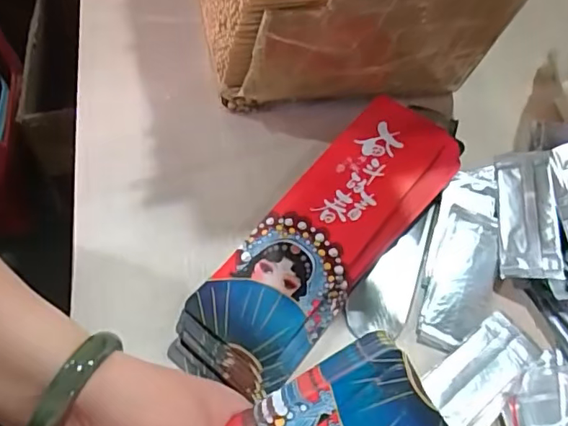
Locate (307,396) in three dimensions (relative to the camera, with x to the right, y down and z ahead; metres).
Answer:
(0.013, 0.103, 0.305)

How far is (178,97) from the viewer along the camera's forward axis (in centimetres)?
51.7

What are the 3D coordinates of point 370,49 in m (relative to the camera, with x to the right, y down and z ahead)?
(0.072, -0.136, 0.446)

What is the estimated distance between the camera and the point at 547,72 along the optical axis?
1.915 feet

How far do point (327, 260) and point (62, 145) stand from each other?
0.61 meters

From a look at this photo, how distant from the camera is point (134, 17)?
1.773 feet

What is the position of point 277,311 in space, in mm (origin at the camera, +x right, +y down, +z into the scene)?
(-5, 74, 406)

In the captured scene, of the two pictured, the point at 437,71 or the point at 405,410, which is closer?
the point at 405,410

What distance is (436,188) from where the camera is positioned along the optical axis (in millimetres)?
472

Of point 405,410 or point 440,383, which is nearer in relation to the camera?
point 405,410

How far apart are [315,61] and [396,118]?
0.11m

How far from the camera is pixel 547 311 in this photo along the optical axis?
443 millimetres

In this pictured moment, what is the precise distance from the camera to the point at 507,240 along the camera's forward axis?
1.531 ft

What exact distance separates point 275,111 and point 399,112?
11.7 centimetres

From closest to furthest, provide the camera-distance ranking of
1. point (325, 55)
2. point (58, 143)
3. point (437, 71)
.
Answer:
point (325, 55) < point (437, 71) < point (58, 143)

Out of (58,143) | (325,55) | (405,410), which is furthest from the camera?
(58,143)

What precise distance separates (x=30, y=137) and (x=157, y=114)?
0.46m

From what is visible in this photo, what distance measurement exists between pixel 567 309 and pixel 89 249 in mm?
384

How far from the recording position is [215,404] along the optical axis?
11.51 inches

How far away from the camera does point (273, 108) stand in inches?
20.19

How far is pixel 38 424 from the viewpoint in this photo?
0.873ft

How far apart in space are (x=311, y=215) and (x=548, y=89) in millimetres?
337

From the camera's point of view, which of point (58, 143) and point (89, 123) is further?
point (58, 143)
